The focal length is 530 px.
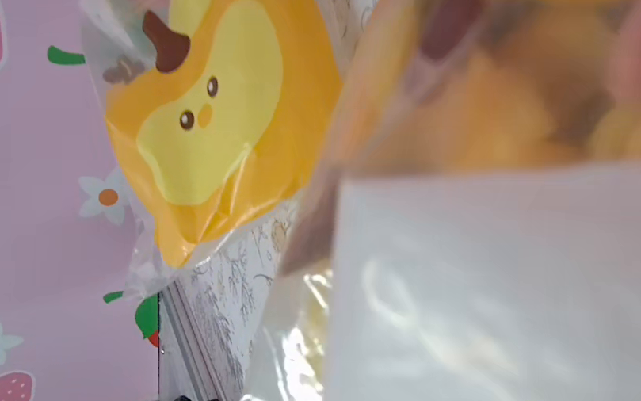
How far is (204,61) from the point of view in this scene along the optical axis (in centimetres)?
22.8

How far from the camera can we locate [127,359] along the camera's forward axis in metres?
0.670

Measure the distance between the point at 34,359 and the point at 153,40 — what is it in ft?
1.667

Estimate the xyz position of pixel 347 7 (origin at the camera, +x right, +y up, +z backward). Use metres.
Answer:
(0.011, 0.066, -0.218)

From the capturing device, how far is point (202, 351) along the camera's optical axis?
0.481 meters

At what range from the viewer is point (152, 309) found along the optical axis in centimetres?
64.8

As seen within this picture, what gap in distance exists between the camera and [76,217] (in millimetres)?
549

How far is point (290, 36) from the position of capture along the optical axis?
0.204 m

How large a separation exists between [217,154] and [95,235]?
402 mm

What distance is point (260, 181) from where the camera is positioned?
0.211 metres

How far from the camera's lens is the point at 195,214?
23.2 cm

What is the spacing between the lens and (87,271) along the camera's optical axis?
585 mm

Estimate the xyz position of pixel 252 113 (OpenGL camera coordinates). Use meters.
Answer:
(-0.026, 0.029, -0.210)

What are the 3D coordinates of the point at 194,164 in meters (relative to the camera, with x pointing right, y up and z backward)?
(-0.053, 0.012, -0.232)
